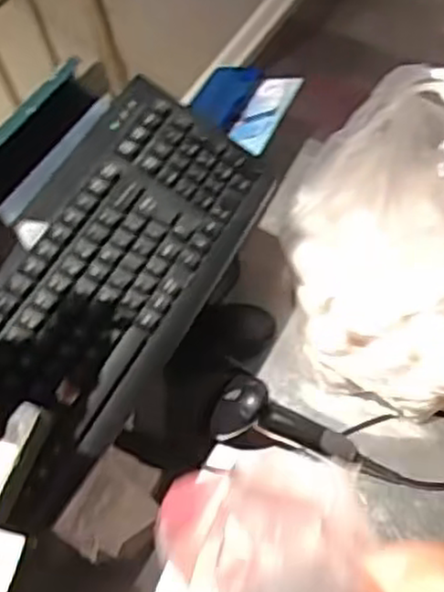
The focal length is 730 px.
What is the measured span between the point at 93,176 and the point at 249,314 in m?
0.249

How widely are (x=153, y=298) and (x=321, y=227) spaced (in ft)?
0.793

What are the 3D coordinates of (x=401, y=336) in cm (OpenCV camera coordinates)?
(17.3, 3.9, 69.0)

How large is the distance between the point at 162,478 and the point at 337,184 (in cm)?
34.2

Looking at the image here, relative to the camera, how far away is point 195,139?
0.683m

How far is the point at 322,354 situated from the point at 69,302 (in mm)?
261

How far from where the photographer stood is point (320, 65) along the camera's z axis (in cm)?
136.0

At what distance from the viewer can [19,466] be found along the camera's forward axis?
1.578 feet

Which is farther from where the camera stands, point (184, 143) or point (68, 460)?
point (184, 143)

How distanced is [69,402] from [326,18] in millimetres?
916

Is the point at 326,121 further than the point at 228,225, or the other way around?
the point at 326,121

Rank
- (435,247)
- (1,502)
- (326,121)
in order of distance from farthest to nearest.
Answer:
1. (326,121)
2. (435,247)
3. (1,502)

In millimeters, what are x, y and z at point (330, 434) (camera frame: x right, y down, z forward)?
(104, 133, 687)

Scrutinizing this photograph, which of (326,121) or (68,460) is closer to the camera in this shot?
(68,460)

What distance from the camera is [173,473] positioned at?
0.723 metres

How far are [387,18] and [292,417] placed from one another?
0.869 m

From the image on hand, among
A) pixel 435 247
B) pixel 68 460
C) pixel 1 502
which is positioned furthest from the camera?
pixel 435 247

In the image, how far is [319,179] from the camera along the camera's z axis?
0.736 m

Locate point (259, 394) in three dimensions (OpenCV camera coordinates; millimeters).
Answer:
(37, 95, 695)

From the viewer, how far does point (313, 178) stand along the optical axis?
2.422ft

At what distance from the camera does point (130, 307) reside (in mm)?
613

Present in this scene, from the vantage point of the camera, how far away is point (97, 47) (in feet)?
7.201

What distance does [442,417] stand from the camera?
2.419 feet
